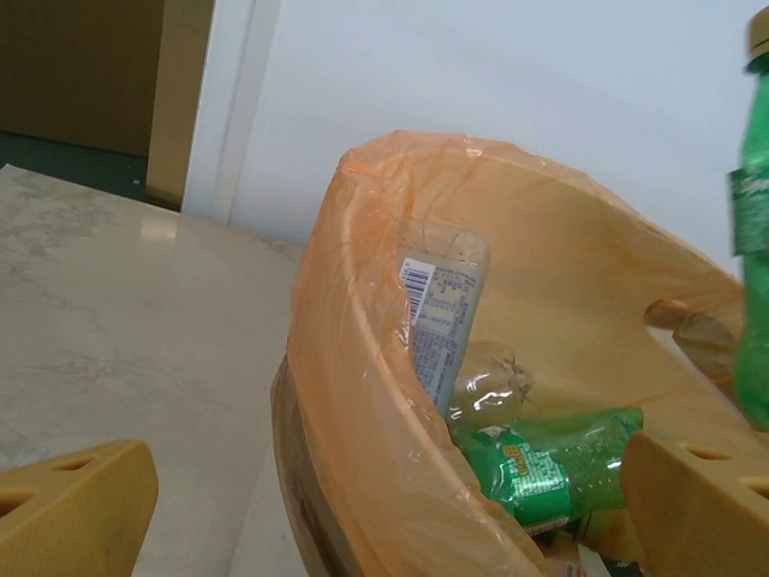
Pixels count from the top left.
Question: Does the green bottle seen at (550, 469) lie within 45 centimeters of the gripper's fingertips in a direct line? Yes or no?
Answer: Yes.

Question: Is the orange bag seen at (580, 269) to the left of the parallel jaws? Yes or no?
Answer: No.

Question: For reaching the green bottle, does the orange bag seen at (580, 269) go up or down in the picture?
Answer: down

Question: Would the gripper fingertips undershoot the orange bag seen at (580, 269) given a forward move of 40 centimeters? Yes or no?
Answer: No.

